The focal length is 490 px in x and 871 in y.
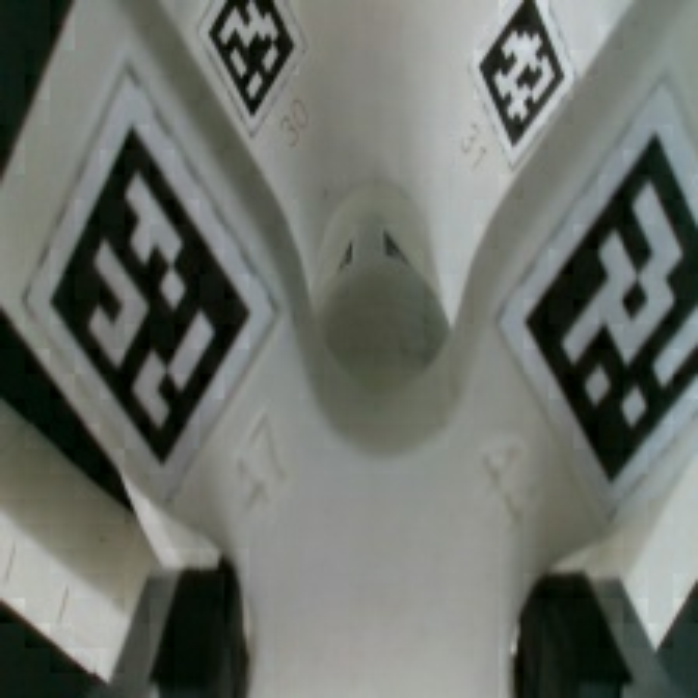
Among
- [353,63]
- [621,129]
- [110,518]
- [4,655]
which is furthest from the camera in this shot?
[4,655]

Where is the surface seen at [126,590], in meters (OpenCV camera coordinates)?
(-0.086, 0.052, 0.186)

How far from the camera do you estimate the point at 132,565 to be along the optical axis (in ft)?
0.629

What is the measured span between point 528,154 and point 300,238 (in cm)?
8.2

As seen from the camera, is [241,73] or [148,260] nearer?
[148,260]

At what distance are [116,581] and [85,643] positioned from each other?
17 millimetres

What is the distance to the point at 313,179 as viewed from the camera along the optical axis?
174 millimetres

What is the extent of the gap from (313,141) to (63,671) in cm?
17.3

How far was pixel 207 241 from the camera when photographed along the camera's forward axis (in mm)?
59

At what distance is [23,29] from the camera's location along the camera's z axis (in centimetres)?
16.7

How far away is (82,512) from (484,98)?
0.173 meters

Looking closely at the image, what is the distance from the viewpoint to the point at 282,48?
0.542ft

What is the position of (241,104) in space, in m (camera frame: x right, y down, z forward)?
(-0.038, -0.046, 0.169)

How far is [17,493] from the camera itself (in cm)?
18.1

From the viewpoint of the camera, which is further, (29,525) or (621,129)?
(29,525)

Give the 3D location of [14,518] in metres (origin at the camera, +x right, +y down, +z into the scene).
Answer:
(-0.122, 0.035, 0.176)

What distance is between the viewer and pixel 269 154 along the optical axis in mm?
172

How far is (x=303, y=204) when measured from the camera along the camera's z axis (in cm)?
17.5

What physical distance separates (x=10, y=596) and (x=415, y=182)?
0.170 m

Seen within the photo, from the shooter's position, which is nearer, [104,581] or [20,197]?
[20,197]

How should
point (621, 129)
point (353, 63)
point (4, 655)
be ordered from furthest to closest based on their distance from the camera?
point (4, 655)
point (353, 63)
point (621, 129)

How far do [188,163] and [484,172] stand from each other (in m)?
0.135

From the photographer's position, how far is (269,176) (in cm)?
17.4
